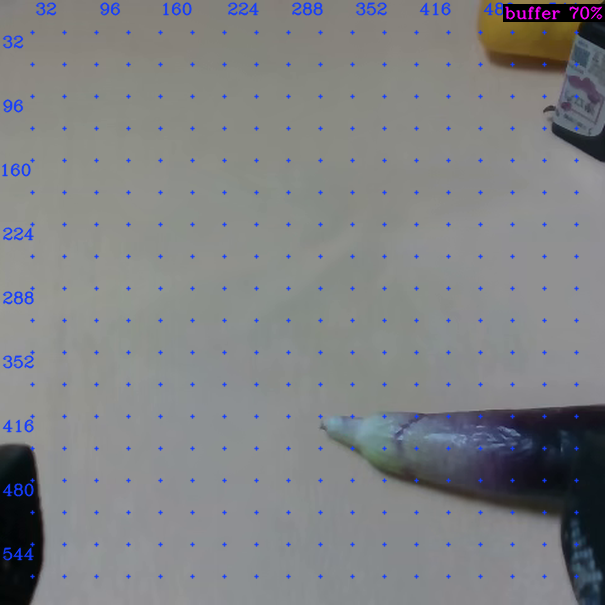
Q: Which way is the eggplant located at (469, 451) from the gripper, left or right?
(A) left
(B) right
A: B
